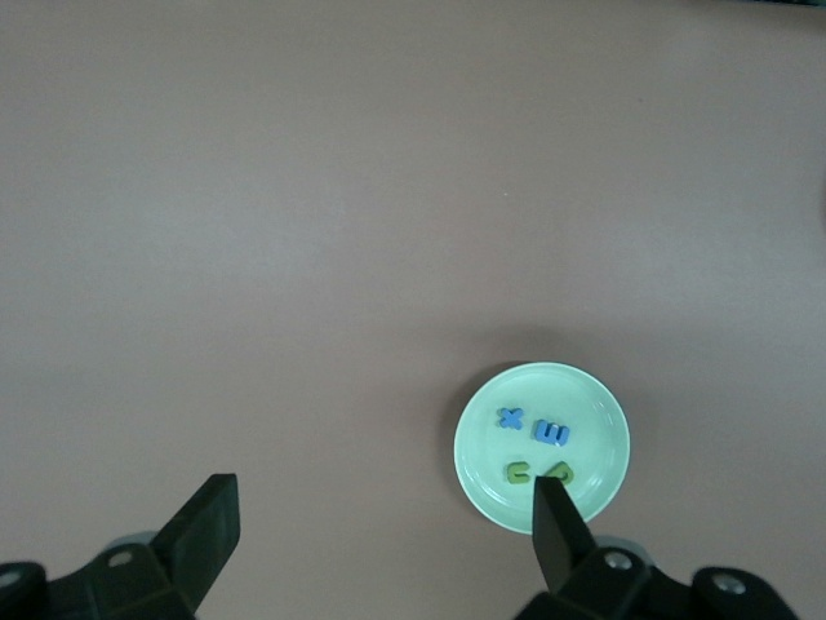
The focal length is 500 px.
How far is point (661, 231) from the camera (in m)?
0.579
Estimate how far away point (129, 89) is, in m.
0.548
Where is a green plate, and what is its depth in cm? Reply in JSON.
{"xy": [500, 457], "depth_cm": 58.7}
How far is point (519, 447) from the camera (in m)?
0.587
